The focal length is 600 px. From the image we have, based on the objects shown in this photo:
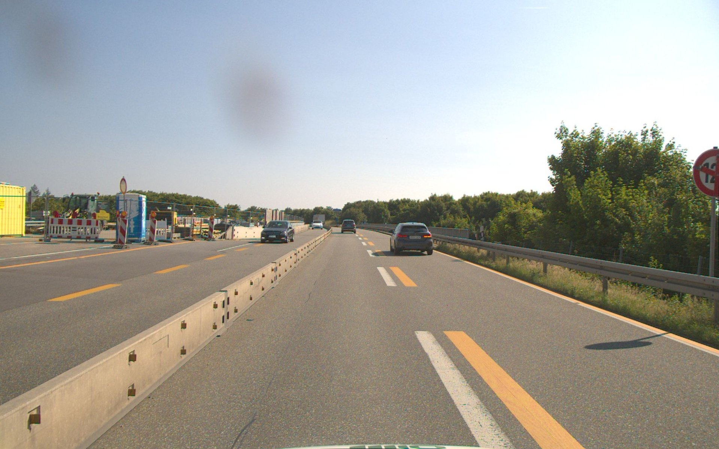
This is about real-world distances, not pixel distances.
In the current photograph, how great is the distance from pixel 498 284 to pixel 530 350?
784 centimetres

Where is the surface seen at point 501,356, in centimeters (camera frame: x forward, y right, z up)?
(700, 158, -150)

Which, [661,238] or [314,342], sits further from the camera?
[661,238]

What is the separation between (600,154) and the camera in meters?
28.1

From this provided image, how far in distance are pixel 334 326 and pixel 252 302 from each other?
92.1 inches

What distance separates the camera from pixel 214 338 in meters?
7.69

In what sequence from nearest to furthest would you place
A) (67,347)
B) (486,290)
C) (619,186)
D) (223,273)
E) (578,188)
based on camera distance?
(67,347), (486,290), (223,273), (578,188), (619,186)

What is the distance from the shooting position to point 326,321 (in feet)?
30.9

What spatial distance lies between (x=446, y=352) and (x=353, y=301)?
4.76m

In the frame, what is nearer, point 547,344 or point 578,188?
point 547,344

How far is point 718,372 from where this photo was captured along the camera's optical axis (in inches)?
253

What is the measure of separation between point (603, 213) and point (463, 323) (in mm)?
14985

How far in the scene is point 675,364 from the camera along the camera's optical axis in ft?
22.1

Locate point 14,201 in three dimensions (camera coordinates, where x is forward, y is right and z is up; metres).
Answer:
(31.57, -18.32, 0.97)

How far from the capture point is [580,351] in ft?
24.1

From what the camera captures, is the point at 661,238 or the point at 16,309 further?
the point at 661,238

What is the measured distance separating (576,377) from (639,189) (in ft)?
61.9

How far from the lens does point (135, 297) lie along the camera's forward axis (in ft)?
39.0

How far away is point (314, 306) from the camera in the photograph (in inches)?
434

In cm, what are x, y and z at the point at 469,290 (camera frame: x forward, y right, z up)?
(1396, 239, -153)

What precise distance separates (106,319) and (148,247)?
1853 centimetres

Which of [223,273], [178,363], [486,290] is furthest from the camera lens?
[223,273]

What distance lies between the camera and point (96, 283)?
1415 centimetres
